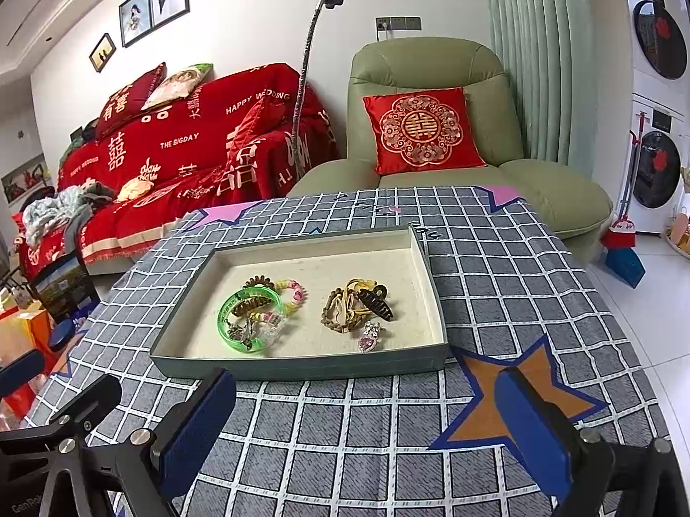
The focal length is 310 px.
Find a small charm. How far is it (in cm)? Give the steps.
Position in the image: (370, 297)
Opposite edges: (361, 289), (391, 319)
Size in the image = √((391 − 361)² + (319 − 289)²) = 42 px
Real size ≈ 4.3 cm
Depth = focal length × real size / size in the image = 310 × 4.3 / 42 = 31.7 cm
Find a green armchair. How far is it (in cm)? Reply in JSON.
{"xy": [573, 205], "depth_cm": 67.9}
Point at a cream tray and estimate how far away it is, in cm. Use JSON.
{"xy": [187, 347], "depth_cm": 30.0}
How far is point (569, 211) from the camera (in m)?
0.680
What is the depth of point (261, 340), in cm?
28.8
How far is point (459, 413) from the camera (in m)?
0.218
